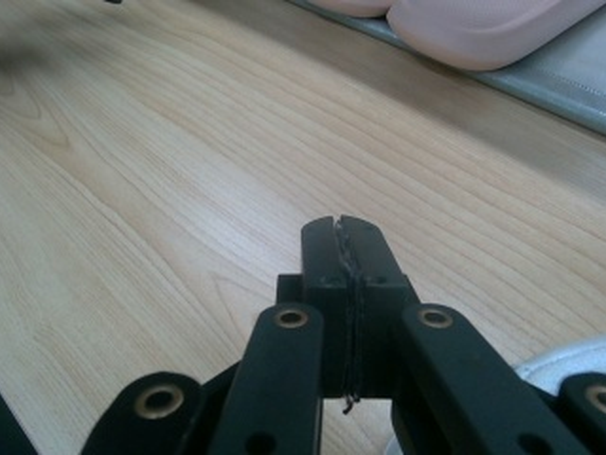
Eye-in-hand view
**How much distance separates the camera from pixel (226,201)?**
8.9 inches

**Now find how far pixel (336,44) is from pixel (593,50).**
6.6 inches

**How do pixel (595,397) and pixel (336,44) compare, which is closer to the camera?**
pixel (595,397)

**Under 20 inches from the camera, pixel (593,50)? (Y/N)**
Y

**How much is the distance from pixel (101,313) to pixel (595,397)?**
7.7 inches

